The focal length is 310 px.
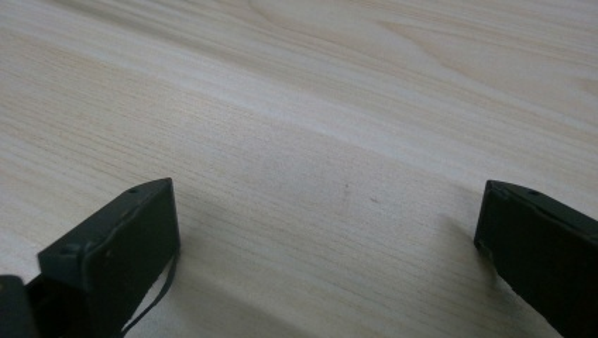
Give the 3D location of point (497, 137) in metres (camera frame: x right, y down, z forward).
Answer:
(0.076, -0.012, 0.117)

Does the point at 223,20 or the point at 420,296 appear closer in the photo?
the point at 420,296

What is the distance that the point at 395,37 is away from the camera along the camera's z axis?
0.462ft

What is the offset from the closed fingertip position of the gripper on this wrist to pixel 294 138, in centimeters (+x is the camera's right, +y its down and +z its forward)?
(-1.1, -1.8, 0.4)

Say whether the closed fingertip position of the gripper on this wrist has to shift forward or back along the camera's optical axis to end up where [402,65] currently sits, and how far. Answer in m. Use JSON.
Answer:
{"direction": "forward", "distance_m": 0.021}

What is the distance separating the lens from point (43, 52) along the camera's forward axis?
0.450ft

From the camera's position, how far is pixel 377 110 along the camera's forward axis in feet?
0.402

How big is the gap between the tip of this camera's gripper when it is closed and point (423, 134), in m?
0.044

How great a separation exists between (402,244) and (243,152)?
0.064 metres

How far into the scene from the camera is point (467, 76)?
0.130 meters

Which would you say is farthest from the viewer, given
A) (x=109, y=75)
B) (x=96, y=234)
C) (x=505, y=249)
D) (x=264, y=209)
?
(x=109, y=75)

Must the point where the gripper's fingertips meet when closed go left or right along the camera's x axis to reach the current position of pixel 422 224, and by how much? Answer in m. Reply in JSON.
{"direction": "right", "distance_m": 0.032}

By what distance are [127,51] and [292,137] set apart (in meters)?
0.088

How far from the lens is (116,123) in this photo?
0.120 metres

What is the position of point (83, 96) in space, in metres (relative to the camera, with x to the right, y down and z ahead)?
(-0.089, -0.030, 0.126)

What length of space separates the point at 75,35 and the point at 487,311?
7.82 inches

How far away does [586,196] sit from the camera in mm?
106

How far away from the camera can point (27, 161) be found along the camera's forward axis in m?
0.113

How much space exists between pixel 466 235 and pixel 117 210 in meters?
0.100

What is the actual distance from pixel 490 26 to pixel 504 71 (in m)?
0.029

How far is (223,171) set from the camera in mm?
111

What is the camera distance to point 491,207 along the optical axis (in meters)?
0.078

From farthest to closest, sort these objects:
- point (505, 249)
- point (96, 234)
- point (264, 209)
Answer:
point (264, 209) > point (505, 249) > point (96, 234)

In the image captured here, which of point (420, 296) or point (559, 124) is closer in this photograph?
point (420, 296)

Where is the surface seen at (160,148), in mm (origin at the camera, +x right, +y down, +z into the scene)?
(-52, -8, 115)

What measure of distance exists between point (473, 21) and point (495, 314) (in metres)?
0.129

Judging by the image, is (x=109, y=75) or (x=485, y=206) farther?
(x=109, y=75)
